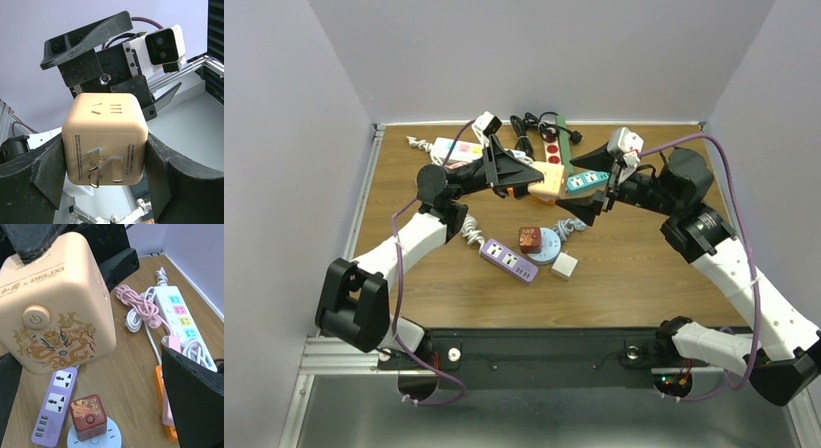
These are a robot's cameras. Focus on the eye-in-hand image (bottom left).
the purple power strip at (52, 413) sideways correction: 0.084 m left
sideways move to the cube at (52, 312): 0.017 m left
TCP to the purple power strip at (52, 413) along tool axis: 0.083 m
the cube at (52, 312) z distance from camera: 0.113 m
